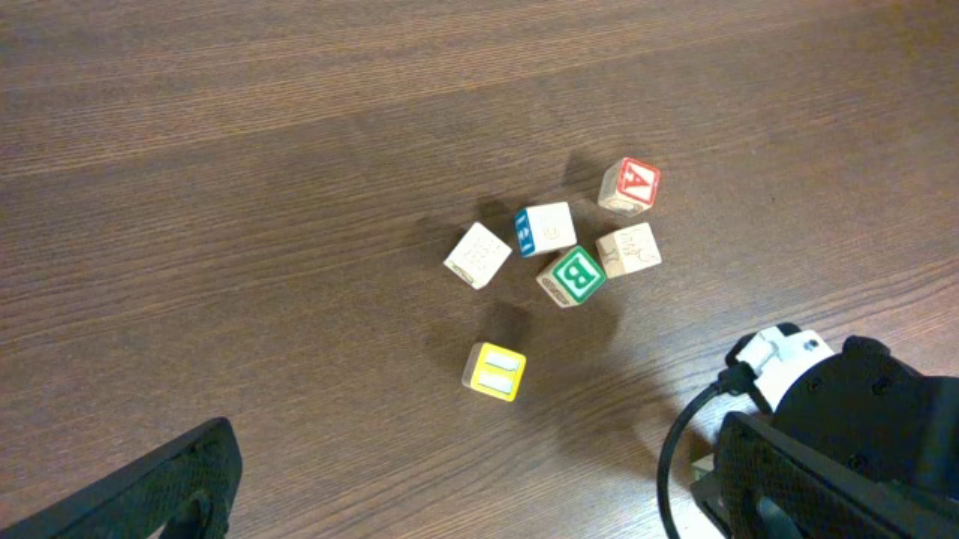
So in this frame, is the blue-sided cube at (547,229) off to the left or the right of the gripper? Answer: right
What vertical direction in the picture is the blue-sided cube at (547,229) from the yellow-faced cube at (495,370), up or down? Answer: up
